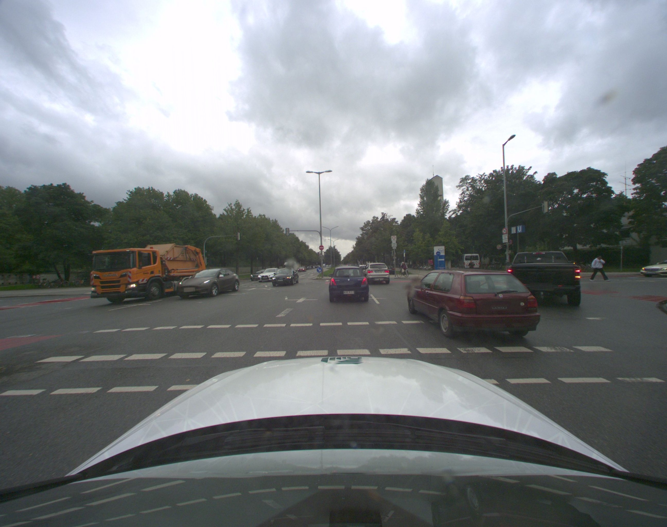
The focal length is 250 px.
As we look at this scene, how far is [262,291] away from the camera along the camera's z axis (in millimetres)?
15590

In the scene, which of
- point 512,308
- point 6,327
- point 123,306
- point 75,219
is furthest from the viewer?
point 75,219

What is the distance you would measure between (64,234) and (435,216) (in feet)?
206

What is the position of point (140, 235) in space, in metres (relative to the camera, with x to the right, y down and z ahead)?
(-27.48, -3.67, 34.67)

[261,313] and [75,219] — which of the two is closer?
[261,313]

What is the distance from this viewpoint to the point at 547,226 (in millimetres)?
31069

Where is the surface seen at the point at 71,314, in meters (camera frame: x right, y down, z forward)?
(-10.85, 2.11, 10.16)

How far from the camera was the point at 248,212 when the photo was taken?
42.7 metres

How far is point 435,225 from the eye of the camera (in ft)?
188

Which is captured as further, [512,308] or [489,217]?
[489,217]

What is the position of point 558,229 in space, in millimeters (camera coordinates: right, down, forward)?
(26509, -3811, 29994)

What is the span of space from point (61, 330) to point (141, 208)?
38.2 metres

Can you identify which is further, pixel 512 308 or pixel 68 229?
pixel 68 229

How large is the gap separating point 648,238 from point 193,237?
61.1 m

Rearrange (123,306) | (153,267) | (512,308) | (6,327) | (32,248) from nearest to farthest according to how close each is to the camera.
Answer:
(512,308) < (6,327) < (123,306) < (153,267) < (32,248)

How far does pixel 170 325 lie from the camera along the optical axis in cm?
668

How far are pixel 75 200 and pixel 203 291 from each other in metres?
35.1

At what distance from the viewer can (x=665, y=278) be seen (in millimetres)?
16639

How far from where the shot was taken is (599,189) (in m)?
28.6

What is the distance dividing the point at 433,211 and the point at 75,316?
60.1 meters

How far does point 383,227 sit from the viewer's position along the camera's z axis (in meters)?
48.4

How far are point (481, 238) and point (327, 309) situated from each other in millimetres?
39577

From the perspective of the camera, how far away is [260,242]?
1744 inches
